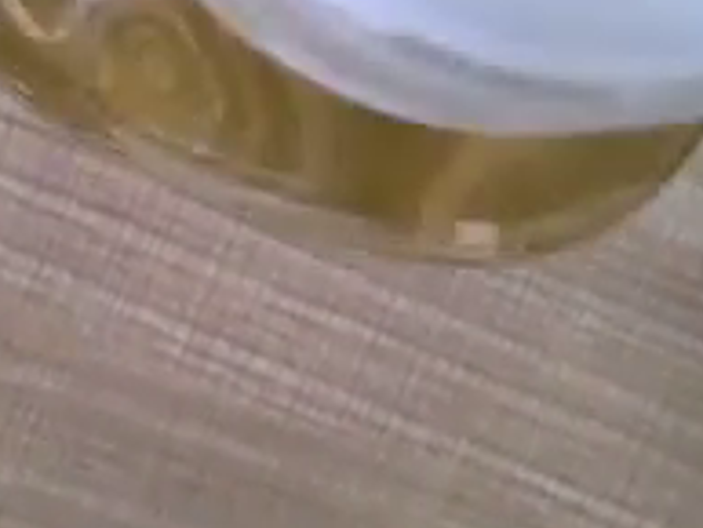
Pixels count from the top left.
Operator: Could you tell me how far apart the spot at pixel x=478, y=380 and the spot at pixel x=143, y=387 really are in mm?
Robot: 64 mm
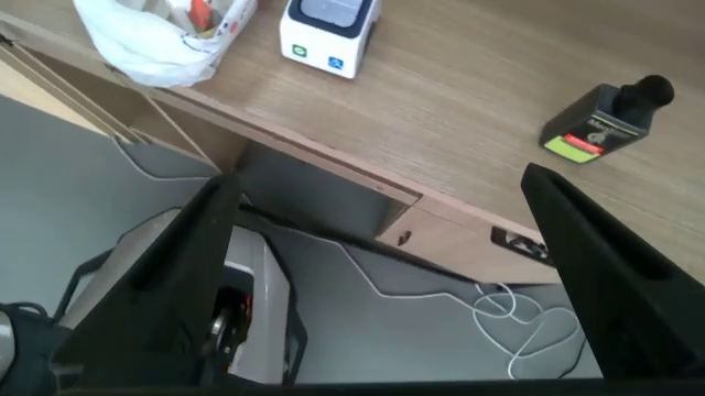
Operator: Could you tell me how far apart the spot at pixel x=19, y=110 and the spot at pixel x=630, y=123 really are in mm?
Robot: 1587 mm
